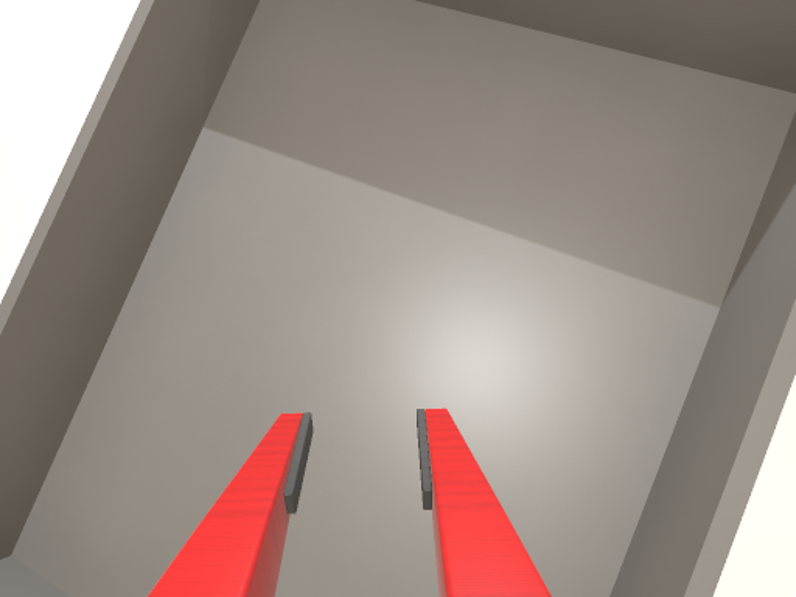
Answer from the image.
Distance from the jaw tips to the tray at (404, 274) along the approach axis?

around 0.064 m

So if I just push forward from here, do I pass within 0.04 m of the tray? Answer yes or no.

yes

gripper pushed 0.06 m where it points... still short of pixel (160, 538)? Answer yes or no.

no

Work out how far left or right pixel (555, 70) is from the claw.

right: 0.069 m

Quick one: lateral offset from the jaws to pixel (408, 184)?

right: 0.014 m

